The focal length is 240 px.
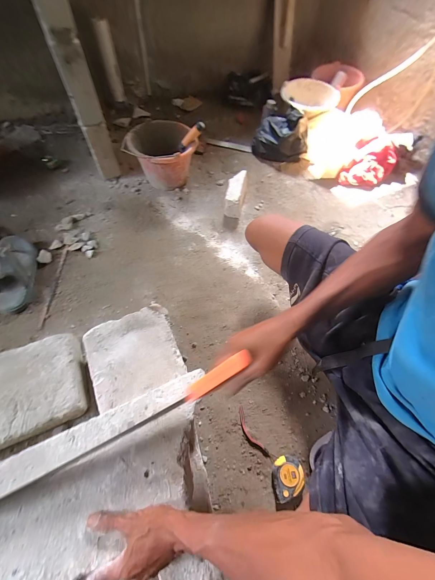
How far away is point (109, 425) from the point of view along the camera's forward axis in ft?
1.44

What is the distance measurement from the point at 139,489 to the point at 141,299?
0.47 meters

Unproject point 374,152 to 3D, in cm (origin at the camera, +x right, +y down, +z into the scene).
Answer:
(66.4, -57.8, 101.9)

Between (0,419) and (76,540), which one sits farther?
(0,419)

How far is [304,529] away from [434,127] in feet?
5.22

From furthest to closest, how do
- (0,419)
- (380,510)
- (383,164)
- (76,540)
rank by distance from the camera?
(383,164), (0,419), (76,540), (380,510)

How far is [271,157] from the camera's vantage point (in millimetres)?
1094

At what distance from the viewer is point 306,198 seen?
1.01 metres

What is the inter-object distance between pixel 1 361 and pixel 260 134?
1241 mm

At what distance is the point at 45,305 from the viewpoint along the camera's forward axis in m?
0.72

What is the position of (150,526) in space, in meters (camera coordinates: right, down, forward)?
(-0.097, 0.340, 0.348)

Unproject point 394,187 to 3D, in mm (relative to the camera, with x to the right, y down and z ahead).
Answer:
(781, -452, 1065)

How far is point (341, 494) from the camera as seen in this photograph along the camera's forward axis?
12.14 inches

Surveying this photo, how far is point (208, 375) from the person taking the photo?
1.166ft

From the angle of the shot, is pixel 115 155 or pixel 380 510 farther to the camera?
pixel 115 155

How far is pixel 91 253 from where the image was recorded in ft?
2.68

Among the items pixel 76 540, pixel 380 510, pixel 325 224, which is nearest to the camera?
pixel 380 510

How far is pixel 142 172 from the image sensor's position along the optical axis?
102.5 cm

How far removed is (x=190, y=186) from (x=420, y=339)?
0.96 metres

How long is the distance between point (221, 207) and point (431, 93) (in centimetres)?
108.1

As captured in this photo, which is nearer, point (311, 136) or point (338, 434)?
point (338, 434)

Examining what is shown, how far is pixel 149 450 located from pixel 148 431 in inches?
1.17

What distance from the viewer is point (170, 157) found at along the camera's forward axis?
0.83 metres
